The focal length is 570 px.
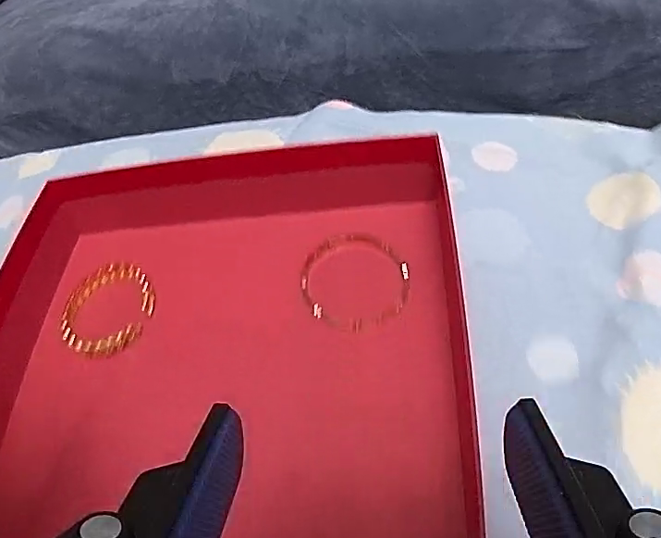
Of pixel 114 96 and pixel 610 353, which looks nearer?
pixel 610 353

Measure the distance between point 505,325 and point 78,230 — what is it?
270 millimetres

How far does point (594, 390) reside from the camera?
229 mm

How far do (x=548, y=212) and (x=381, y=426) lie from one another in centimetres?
15.9

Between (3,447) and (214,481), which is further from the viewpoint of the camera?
(3,447)

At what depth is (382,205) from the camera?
1.076 ft

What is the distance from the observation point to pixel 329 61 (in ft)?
2.482

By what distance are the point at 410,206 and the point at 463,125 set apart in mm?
91

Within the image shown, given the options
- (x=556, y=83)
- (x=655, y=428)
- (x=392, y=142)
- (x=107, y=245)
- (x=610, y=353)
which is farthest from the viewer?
(x=556, y=83)

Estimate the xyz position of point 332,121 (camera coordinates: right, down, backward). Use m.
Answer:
(0.001, -0.103, -0.396)

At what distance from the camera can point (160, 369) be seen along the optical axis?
0.916 ft

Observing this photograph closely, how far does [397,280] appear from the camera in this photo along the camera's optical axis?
0.292m

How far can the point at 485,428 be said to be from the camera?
231 millimetres

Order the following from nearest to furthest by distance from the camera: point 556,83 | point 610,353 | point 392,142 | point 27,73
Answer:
point 610,353 → point 392,142 → point 556,83 → point 27,73

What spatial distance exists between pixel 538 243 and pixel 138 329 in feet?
0.725

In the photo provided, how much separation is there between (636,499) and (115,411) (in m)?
0.242

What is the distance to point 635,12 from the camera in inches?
25.67

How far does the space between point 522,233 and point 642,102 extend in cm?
59.1

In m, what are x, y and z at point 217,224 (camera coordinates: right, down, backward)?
(-0.068, -0.027, -0.342)

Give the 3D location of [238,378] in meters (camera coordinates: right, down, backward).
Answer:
(-0.044, 0.052, -0.269)

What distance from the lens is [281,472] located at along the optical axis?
0.765 ft

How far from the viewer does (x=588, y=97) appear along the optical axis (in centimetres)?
73.7

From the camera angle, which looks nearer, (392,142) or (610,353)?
(610,353)
